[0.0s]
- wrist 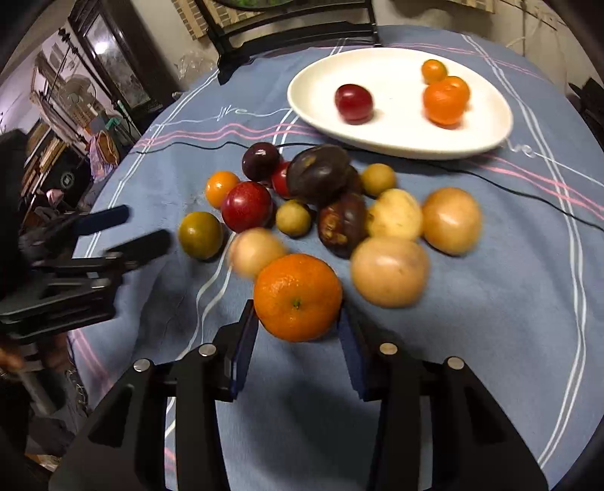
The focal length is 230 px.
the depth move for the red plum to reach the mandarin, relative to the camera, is closer
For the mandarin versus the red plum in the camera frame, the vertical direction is down.
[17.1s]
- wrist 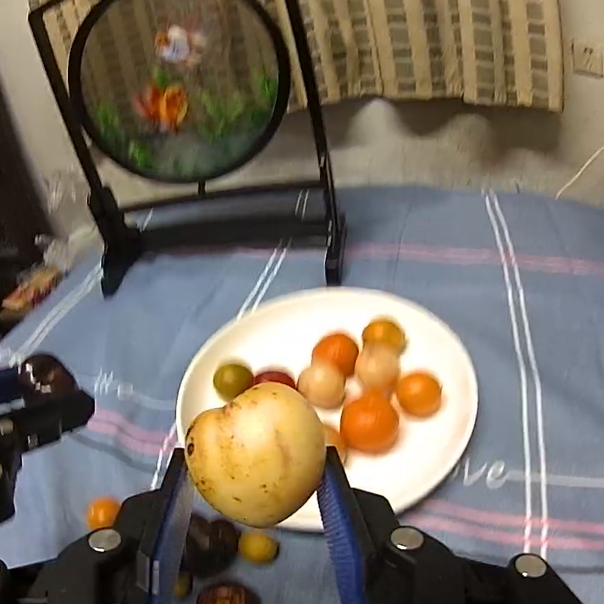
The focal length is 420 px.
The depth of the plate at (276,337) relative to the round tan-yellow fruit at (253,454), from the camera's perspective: farther.
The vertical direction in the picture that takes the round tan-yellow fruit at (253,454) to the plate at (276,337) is up.
